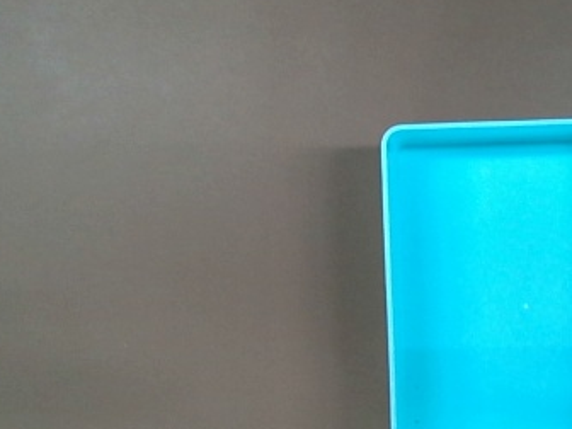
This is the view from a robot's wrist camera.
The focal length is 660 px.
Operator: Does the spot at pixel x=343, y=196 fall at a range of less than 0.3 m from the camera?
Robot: no
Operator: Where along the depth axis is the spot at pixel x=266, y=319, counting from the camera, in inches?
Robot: Maybe 23 in.
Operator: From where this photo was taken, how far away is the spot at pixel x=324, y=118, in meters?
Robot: I'd say 0.58 m.
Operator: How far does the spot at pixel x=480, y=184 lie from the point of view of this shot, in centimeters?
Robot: Looks like 56 cm.
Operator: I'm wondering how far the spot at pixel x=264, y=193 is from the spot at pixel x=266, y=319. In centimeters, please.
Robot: Approximately 11 cm.
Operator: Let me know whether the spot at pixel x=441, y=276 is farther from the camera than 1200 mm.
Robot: no
